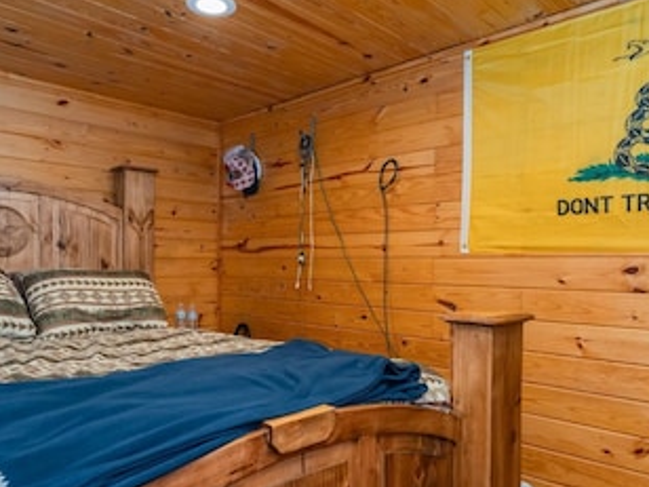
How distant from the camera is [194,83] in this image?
2.81m

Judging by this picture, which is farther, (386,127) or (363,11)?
(386,127)

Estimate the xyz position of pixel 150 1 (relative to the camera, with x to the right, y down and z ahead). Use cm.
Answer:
(-65, -90, 195)

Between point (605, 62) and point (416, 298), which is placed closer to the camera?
point (605, 62)

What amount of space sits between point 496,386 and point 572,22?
1497mm

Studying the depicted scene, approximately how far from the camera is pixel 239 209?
3.39 m

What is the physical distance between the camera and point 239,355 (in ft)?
5.62

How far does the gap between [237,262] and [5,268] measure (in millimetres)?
1335

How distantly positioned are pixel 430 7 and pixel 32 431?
1936 millimetres

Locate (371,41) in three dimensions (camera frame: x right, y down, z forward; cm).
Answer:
(20, -89, 236)

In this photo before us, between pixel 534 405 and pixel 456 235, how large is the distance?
2.57 feet

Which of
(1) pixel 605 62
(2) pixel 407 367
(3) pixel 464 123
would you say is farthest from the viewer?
(3) pixel 464 123

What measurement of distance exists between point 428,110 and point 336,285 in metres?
1.01

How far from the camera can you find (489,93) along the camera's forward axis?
229 cm

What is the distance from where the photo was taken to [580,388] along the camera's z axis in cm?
201

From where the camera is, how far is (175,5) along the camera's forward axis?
6.54 feet

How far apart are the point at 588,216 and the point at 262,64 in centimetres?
162

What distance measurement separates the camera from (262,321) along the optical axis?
3.20 meters

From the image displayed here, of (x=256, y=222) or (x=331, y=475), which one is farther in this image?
(x=256, y=222)

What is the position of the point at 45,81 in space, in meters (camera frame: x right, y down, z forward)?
(-1.46, -0.84, 2.68)

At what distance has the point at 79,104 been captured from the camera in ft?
9.32

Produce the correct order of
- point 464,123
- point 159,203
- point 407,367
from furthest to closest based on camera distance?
point 159,203, point 464,123, point 407,367

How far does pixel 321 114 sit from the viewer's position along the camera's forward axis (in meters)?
2.96
